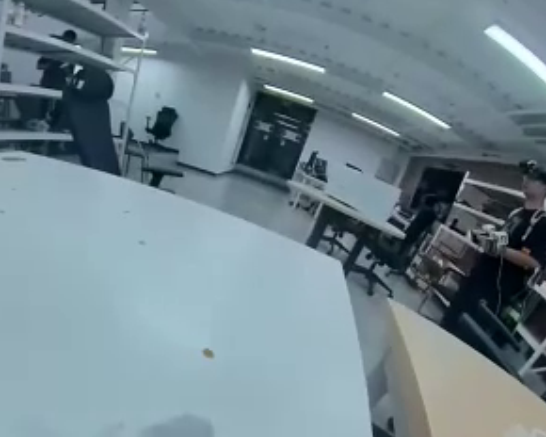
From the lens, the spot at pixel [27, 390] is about 8.2cm away.
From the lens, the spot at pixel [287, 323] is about 25.3cm away.
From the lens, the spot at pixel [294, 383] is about 18.0cm away.
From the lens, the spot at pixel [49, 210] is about 28.9cm away.
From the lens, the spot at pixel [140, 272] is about 23.2cm away.
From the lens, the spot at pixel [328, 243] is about 435.9cm away.
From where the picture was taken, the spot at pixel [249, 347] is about 19.6cm away.
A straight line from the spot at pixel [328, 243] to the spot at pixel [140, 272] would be 423.7cm long.
